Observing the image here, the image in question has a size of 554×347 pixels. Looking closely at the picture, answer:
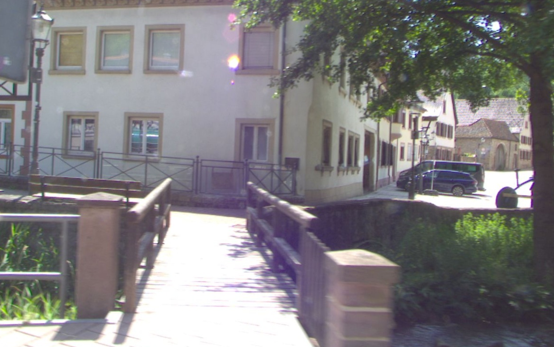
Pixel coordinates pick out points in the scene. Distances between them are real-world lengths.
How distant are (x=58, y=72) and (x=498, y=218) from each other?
1587cm

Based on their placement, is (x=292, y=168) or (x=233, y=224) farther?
(x=292, y=168)

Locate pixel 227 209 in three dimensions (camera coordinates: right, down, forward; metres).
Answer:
(-1.26, 0.87, 11.69)

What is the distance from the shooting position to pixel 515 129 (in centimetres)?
7799

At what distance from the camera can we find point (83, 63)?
1551 cm

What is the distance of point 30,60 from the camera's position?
3.94m

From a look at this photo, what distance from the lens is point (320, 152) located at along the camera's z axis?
50.6 ft

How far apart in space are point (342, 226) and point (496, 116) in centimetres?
7828

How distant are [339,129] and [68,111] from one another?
32.5 ft

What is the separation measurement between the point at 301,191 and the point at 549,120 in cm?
669

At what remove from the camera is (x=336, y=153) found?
57.8 feet

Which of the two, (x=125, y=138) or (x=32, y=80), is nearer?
(x=32, y=80)

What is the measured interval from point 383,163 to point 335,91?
16.1 metres

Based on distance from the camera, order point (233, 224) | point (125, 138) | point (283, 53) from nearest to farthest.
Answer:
point (233, 224)
point (283, 53)
point (125, 138)

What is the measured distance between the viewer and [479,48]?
1285cm

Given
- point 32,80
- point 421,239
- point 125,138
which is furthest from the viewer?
point 125,138

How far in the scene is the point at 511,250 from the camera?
1264cm

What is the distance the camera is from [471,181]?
95.0 feet

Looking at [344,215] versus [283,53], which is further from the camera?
[283,53]

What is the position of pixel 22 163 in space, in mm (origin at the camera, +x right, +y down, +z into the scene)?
(-9183, -319, 15973)

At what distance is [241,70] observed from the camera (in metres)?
14.8

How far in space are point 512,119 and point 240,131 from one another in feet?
249

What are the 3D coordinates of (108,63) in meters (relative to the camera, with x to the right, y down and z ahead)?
(-5.88, -3.68, 15.58)
